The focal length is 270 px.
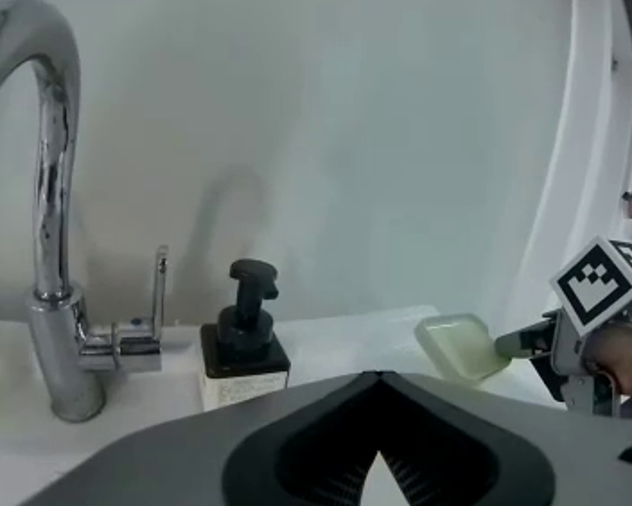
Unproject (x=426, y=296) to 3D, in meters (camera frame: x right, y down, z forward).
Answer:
(0.293, 0.123, 0.682)

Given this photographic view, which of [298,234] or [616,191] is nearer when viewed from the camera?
[298,234]

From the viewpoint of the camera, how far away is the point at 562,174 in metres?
0.819

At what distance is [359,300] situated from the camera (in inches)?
22.29

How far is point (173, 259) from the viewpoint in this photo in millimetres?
384

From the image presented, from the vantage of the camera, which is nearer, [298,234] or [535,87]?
[298,234]

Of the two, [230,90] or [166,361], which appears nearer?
[166,361]

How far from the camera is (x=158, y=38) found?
0.282 meters

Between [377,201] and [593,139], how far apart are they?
1.099 meters

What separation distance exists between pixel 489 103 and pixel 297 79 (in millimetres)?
563

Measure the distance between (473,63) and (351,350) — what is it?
718 millimetres

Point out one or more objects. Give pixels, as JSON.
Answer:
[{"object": "dish", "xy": [456, 345]}]

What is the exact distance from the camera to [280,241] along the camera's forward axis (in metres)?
0.452

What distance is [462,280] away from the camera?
0.752 m

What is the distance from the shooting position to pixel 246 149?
384 millimetres

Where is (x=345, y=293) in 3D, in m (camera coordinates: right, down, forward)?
(0.058, 0.082, 0.542)

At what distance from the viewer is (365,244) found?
0.534 meters

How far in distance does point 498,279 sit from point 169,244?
1042 mm
